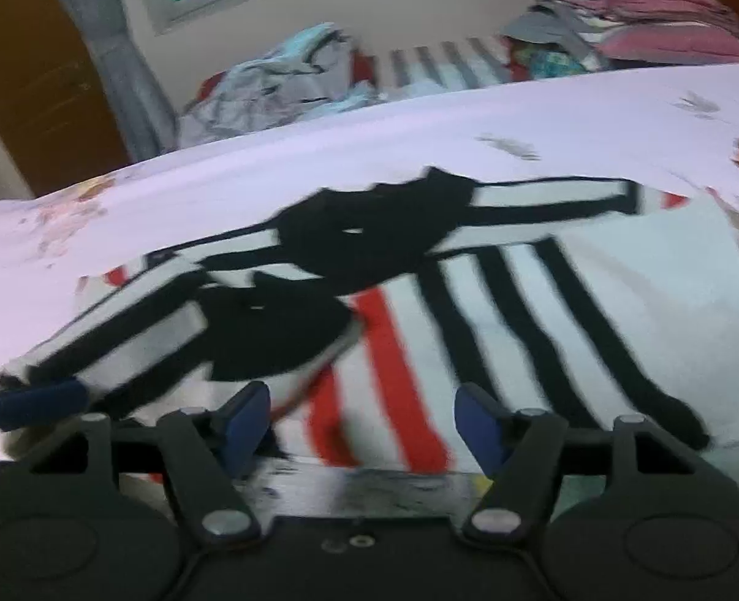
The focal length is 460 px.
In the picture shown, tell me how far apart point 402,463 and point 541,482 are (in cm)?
12.6

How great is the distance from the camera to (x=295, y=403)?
21.7 centimetres

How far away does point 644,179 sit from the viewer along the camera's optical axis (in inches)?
11.59

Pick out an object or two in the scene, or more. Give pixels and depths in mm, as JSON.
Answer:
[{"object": "shirt", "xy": [527, 315], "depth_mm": 228}, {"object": "wooden door", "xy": [13, 45], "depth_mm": 1326}]

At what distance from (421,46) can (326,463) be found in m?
1.708

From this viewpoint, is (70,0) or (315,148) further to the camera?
(70,0)

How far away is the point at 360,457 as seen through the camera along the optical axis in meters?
0.191

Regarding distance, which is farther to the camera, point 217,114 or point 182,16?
point 182,16

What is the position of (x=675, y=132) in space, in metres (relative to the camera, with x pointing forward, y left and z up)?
(0.324, -0.278, 0.148)

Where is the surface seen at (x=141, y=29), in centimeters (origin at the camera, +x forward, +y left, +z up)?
(143.4, 92.1, 108.2)

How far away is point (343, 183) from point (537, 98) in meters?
0.225

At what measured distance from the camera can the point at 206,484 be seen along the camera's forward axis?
6.5cm

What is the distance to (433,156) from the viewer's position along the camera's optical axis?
0.374 m

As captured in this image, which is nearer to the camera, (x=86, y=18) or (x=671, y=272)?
(x=671, y=272)

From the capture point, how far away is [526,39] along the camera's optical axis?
102.7 cm

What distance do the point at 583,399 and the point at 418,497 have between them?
0.278 feet

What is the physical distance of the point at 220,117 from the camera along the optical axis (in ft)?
3.710

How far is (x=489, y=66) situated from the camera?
1.245 metres
